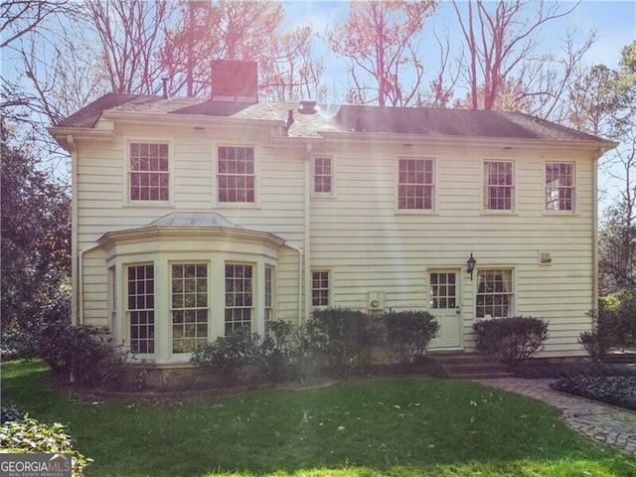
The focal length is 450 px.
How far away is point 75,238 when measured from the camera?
9.63m

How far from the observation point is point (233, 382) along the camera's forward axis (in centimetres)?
841

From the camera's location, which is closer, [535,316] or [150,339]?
[150,339]

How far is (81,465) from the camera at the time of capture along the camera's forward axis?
10.3 feet

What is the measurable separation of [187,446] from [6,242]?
26.0ft

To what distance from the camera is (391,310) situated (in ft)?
35.8

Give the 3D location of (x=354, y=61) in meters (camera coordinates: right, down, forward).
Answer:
(1.67, -8.16, 20.73)

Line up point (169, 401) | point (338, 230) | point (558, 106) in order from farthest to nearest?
point (558, 106)
point (338, 230)
point (169, 401)

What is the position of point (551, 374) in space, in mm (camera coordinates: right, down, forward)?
(5200, 3027, 10062)

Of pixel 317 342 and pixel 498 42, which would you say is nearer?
pixel 317 342

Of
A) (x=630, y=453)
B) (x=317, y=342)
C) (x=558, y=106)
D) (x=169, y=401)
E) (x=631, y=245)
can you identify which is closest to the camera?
(x=630, y=453)

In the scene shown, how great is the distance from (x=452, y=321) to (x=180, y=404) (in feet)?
22.7

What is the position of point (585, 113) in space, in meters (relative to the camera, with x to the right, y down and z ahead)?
(12.00, -5.59, 20.20)

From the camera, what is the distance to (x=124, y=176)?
9.88 metres

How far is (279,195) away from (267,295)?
2349 mm

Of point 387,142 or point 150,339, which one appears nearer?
point 150,339

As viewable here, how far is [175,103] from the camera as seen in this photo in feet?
38.2

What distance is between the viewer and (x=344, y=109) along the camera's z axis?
1346 centimetres

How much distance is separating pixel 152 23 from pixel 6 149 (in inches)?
389

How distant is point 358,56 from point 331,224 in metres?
12.7

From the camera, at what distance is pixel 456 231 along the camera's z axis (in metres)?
11.4

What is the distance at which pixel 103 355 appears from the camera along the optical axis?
8.50 metres

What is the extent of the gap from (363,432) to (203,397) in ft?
10.5
